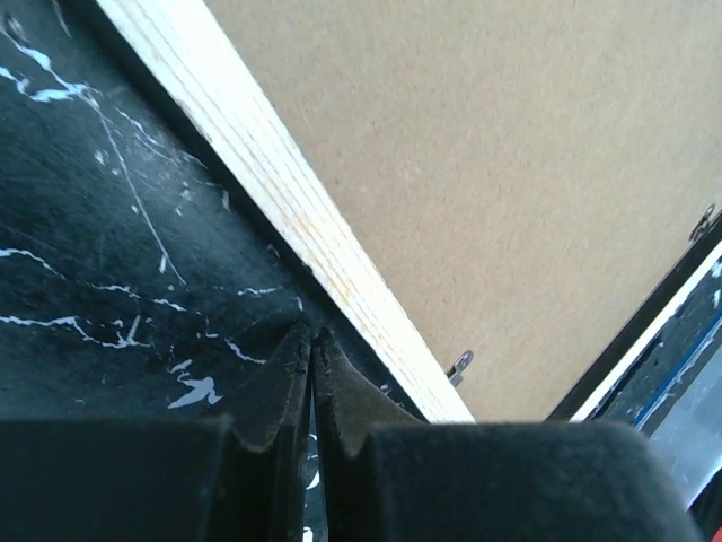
Pixel [512, 123] appears at a camera distance of 16 cm.
From where the picture was taken, pixel [12, 358] is about 10 cm away.
Of pixel [42, 333] and pixel [270, 344], the lower depth value goes to pixel [42, 333].
The camera is separated from pixel [214, 212] by 12 cm.
The distance between the lens and pixel [370, 120] is 12 cm.
From the look of it, pixel [537, 88] is 16 cm from the camera.
